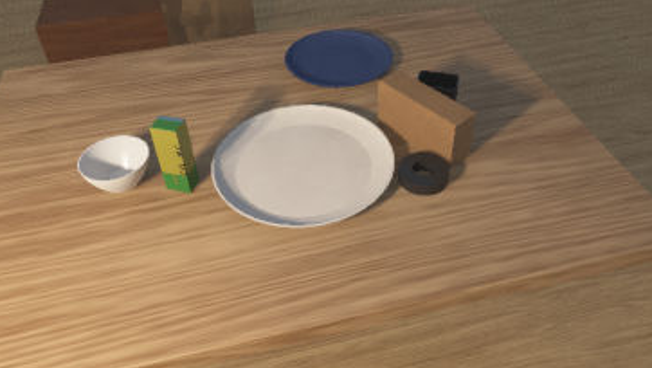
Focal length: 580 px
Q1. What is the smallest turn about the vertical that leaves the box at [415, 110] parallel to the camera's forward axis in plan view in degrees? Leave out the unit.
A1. 38

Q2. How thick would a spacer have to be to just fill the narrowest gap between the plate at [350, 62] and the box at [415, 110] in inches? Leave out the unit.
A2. 3.1

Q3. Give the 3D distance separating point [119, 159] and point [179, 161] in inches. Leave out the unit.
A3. 5.1

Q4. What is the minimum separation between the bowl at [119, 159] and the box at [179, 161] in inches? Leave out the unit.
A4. 0.9

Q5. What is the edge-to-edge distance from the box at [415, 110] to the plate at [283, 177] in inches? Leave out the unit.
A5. 1.0

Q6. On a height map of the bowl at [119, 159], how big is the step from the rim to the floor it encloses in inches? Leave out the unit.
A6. 1.7

